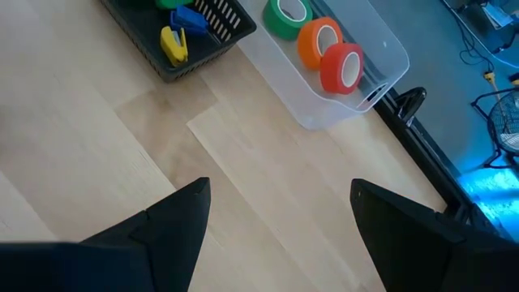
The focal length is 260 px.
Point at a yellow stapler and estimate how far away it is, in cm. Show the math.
Position in the image: (173, 45)
Edges: (162, 47), (186, 44)
Span in pixels = sqrt((186 - 162)^2 + (47 - 44)^2) = 24 px
Physical span ≈ 2.5 cm
Depth = focal length * physical span / span in pixels = 260 * 2.5 / 24 = 27.1 cm
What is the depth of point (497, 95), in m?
2.23
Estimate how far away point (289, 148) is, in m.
0.31
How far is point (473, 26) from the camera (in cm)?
246.6
